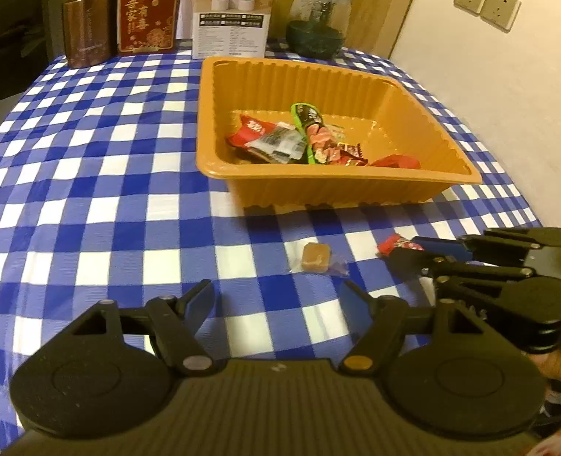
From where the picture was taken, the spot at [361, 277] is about 20.8 cm away.
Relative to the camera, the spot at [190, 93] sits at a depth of 32.4 cm.
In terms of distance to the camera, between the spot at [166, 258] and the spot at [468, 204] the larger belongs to the spot at [468, 204].
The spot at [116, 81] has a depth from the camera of 31.8 cm.
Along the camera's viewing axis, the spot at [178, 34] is 44.6 cm out.
